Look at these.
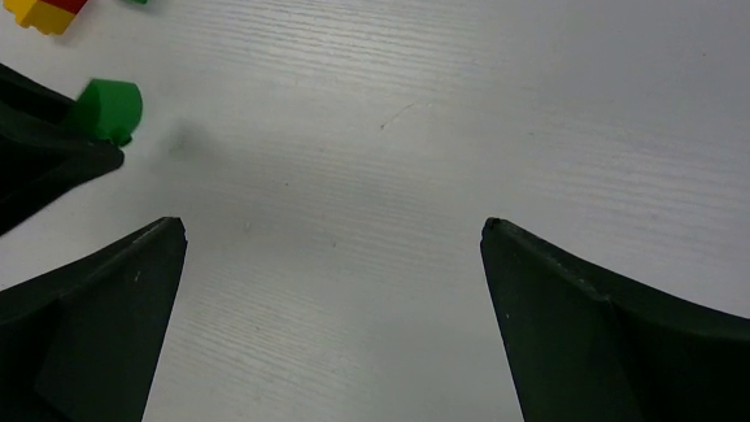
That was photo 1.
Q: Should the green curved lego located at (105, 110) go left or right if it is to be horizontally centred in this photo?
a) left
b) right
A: b)
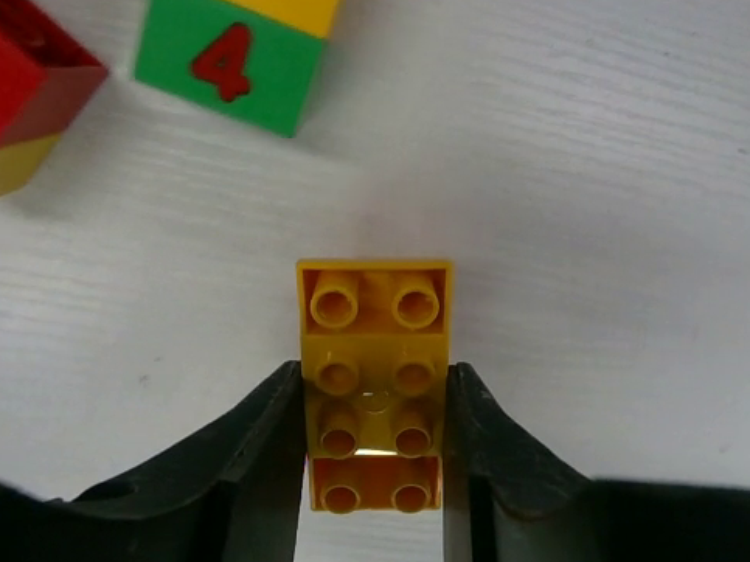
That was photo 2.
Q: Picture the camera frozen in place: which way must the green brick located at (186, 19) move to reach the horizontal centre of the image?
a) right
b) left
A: a)
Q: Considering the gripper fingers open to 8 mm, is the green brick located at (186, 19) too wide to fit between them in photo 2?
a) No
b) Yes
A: b)
